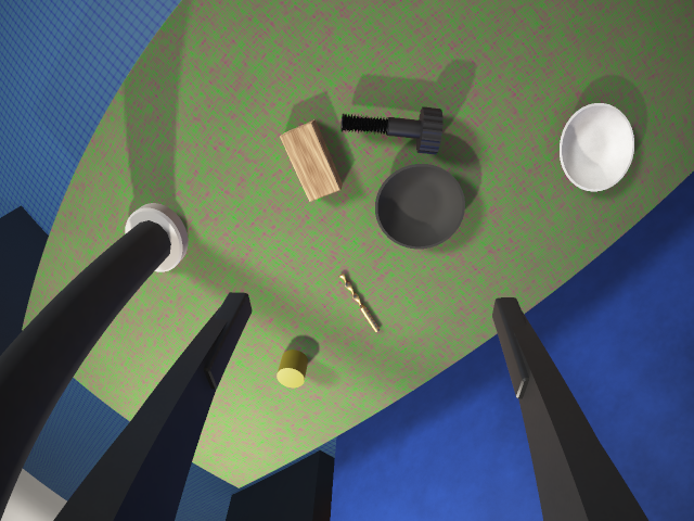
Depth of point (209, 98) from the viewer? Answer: 39.0 cm.
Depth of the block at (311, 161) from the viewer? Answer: 39.4 cm.
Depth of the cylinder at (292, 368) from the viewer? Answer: 50.9 cm.
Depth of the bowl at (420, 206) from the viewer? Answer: 42.9 cm.
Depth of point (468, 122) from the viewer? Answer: 38.3 cm.
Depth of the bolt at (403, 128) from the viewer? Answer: 36.2 cm.
